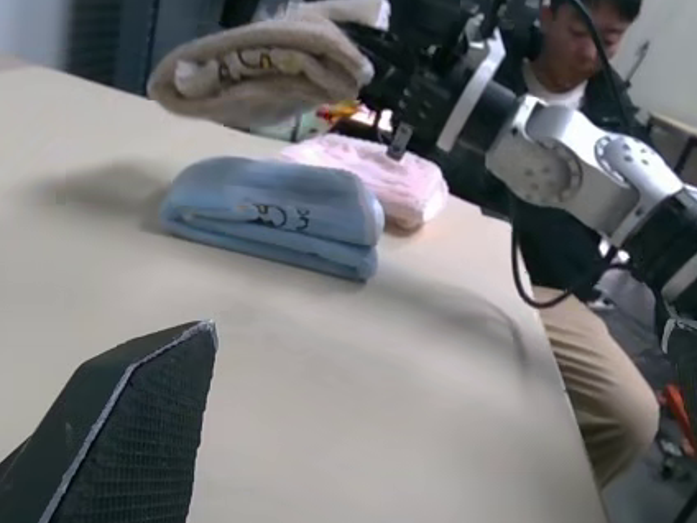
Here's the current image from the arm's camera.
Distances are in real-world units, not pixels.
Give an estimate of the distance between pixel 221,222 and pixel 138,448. 41.1 centimetres.
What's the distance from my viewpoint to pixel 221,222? 47.7 centimetres.
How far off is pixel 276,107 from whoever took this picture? 47.6 centimetres.
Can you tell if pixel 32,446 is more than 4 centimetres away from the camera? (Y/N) Y.
